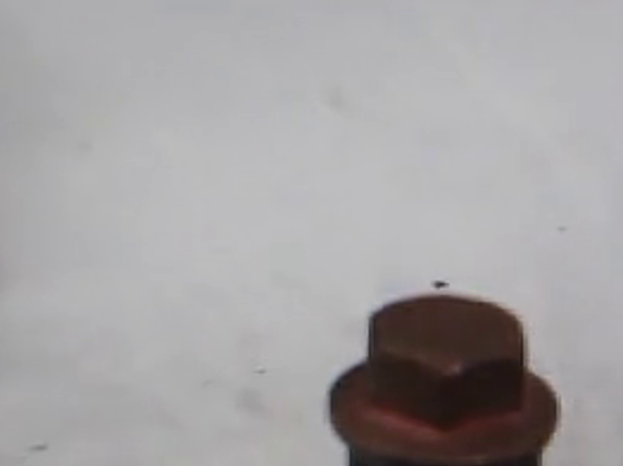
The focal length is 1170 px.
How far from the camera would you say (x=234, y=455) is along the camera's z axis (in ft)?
1.079

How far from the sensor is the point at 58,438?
1.042ft

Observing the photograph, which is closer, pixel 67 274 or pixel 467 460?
pixel 467 460

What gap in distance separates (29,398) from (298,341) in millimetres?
82

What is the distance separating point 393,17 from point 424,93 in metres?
0.047

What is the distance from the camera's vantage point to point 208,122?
417 millimetres

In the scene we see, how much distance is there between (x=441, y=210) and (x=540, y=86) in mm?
103

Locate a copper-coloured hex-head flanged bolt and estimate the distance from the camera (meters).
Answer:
[445, 372], 0.097 meters

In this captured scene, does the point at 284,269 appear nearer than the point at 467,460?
No

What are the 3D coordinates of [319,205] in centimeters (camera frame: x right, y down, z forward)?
(0.3, -0.9, 40.5)

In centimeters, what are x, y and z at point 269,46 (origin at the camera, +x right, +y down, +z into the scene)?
(-1.6, -7.2, 45.6)

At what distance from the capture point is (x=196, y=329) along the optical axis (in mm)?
355

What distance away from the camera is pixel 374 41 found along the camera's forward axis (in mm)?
479

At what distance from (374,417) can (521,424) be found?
0.013 m

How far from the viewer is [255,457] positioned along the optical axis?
330 mm

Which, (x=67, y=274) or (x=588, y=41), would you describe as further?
(x=588, y=41)

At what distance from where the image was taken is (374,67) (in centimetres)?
46.7

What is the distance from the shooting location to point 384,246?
40.1 centimetres
